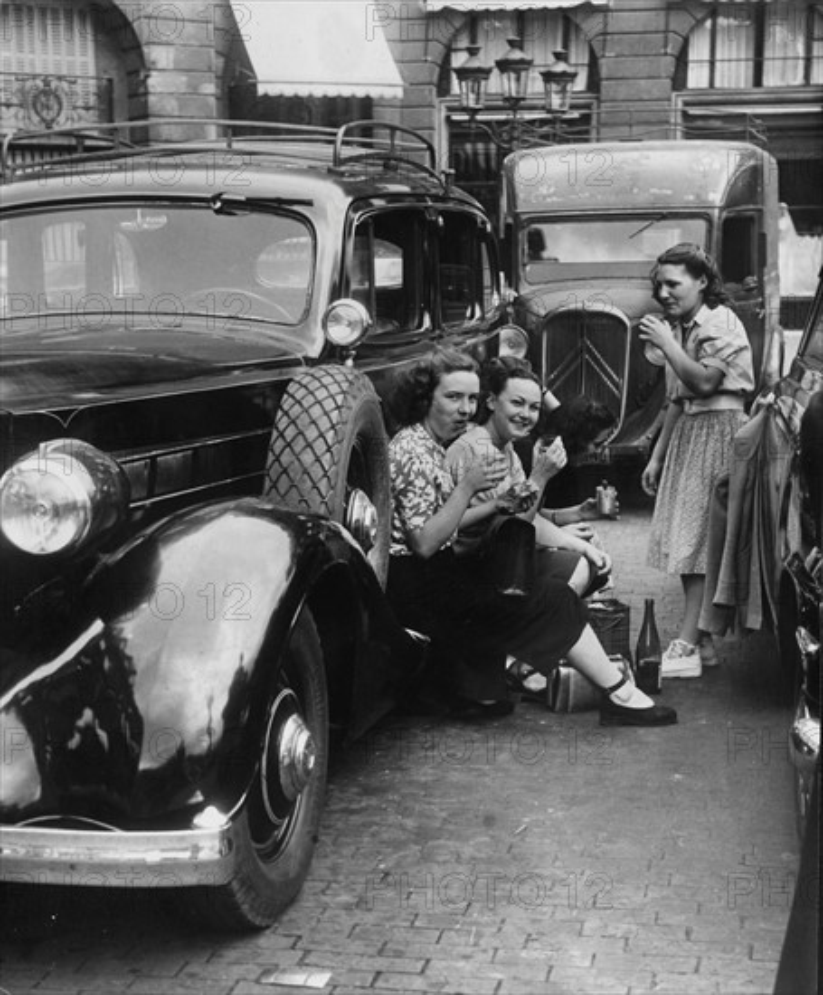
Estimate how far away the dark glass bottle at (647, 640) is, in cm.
542.6
